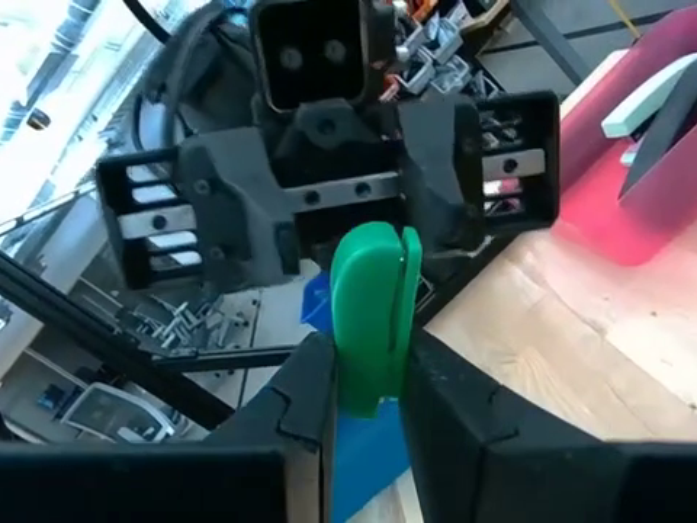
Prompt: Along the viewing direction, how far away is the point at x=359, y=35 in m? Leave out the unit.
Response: 0.19

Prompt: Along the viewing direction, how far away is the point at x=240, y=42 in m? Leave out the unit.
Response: 0.25

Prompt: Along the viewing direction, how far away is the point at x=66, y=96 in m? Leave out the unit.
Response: 3.89

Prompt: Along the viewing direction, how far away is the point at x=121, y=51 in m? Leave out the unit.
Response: 4.05

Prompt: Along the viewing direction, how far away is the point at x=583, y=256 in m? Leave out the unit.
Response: 0.48

